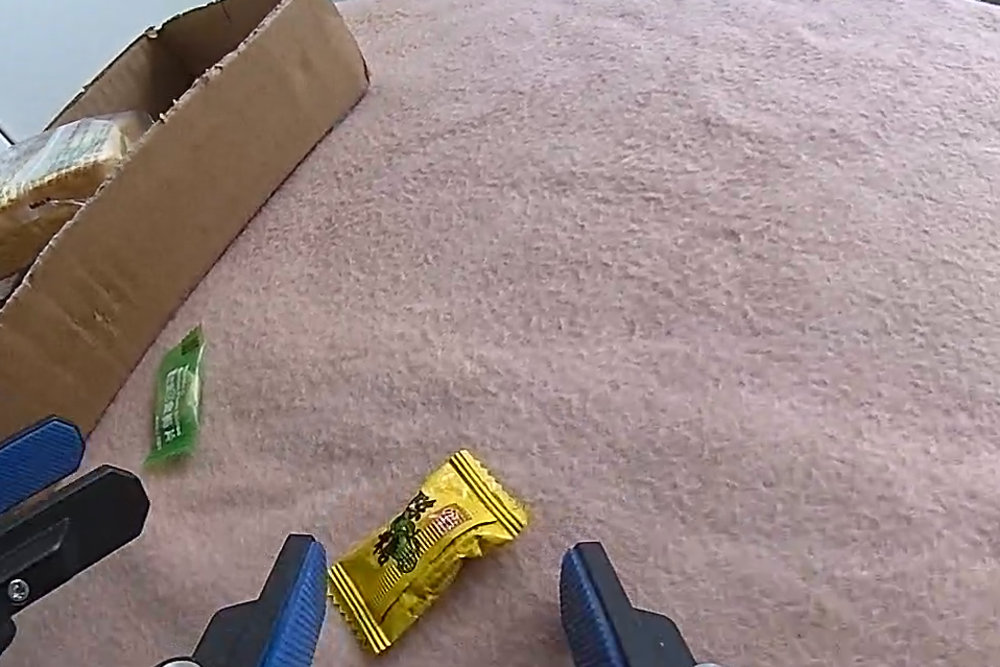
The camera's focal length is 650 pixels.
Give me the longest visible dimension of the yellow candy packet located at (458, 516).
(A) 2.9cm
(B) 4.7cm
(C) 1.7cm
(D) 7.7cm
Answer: (B)
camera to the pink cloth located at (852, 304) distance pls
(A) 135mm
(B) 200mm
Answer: (A)
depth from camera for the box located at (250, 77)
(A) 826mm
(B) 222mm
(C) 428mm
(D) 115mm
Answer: (B)
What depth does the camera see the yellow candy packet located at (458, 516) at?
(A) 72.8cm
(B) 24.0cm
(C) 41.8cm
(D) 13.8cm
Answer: (D)
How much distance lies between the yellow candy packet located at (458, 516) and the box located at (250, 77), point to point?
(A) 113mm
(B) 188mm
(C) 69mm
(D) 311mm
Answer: (B)
